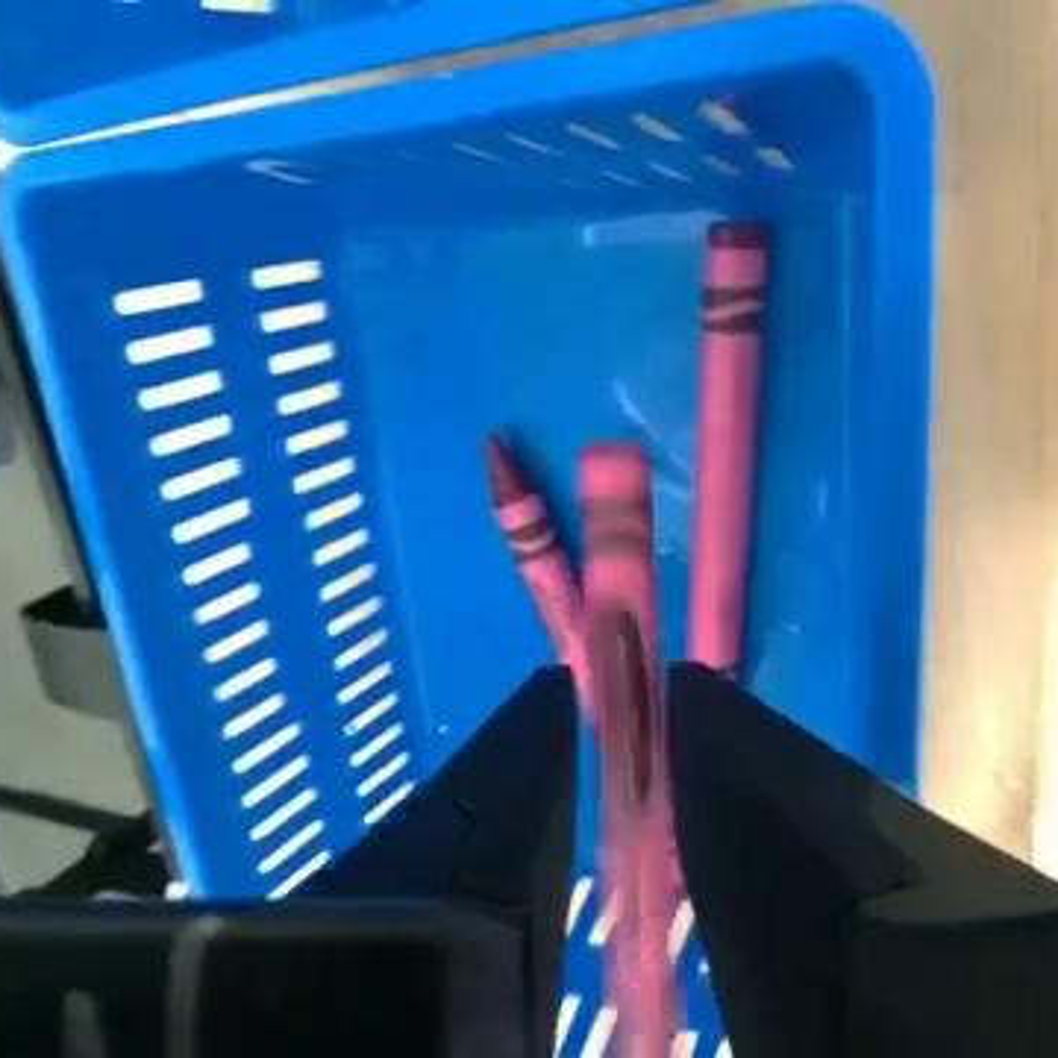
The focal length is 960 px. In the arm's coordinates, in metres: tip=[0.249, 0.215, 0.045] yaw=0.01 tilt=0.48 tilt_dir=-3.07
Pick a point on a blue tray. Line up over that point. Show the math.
Blue tray: at (166, 442)
Where the gripper would land: (737, 563)
Error right in the picture ≈ -0.075 m
Error up in the picture ≈ 0.019 m
Picture right, in the arm's axes = (cos(yaw), sin(yaw)) = (cos(0.01), sin(0.01)) = (1.000, 0.010)
Picture up, in the arm's axes = (-sin(yaw), cos(yaw)) = (-0.010, 1.000)
Move = error right * picture right + error up * picture up = -0.075 * (1.000, 0.010) + 0.019 * (-0.010, 1.000) = (-0.075, 0.018) m
New position = tip + move = (0.249, 0.215) + (-0.075, 0.018) = (0.174, 0.233) m
Length of the move = sqrt((-0.075)^2 + 0.018^2) = 0.077 m
Lined up before moving (within 0.02 m)? 0.077 >= 0.02, so no
